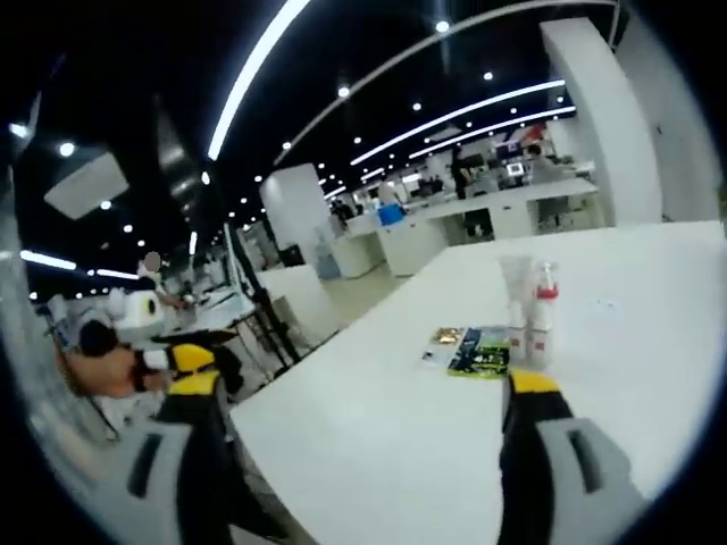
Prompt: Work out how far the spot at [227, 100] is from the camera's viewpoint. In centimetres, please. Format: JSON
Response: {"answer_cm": 149.1}

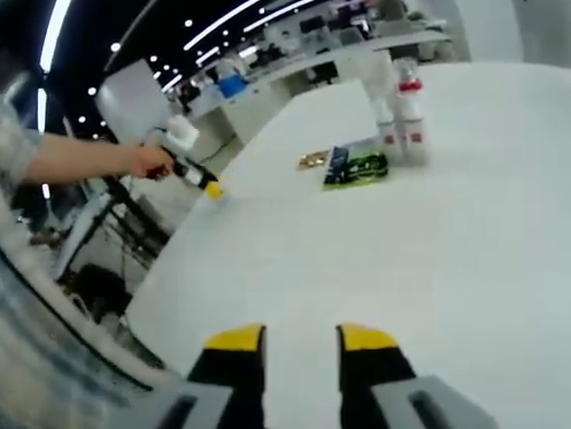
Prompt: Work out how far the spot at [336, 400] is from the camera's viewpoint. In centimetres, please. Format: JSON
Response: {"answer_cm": 16.5}

